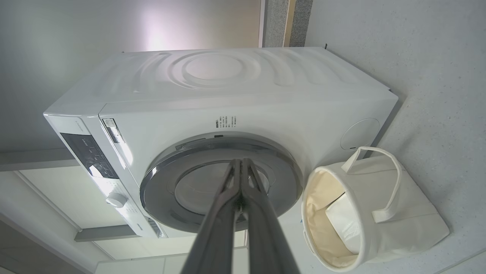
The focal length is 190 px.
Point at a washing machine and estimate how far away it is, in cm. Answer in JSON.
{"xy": [169, 112], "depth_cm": 39.3}
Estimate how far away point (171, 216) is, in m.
0.617
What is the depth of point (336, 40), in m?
0.721
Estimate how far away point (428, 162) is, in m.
0.422
